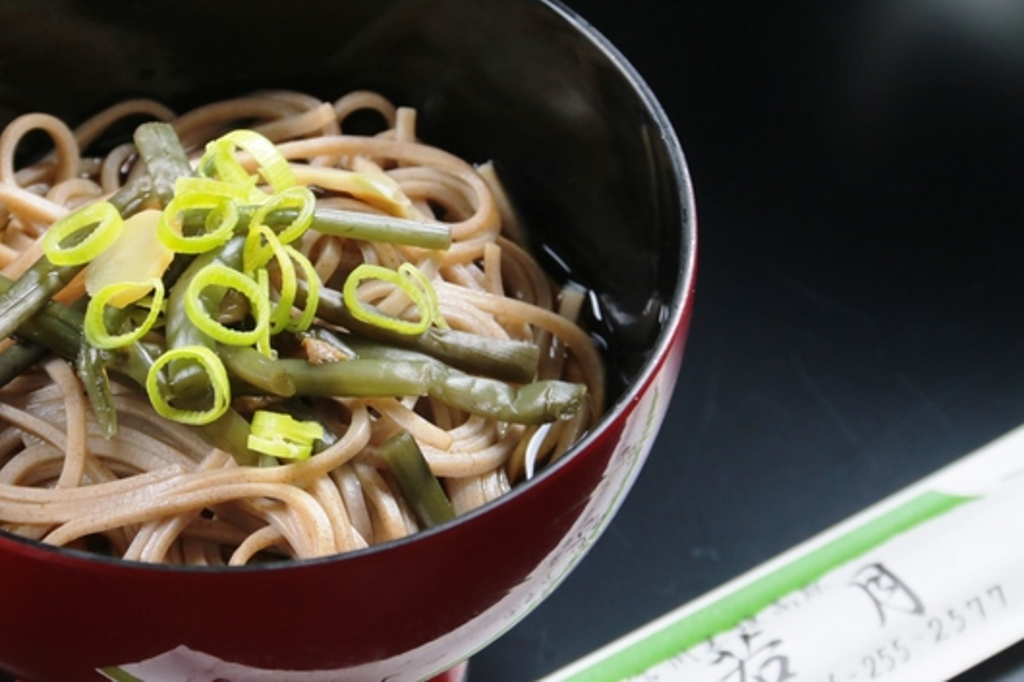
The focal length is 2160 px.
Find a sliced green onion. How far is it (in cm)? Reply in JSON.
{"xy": [257, 153], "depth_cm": 30.6}
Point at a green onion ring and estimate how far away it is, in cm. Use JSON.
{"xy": [242, 288], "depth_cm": 28.4}
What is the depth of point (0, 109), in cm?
33.3
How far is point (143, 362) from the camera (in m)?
0.280
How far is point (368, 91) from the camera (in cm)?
34.0
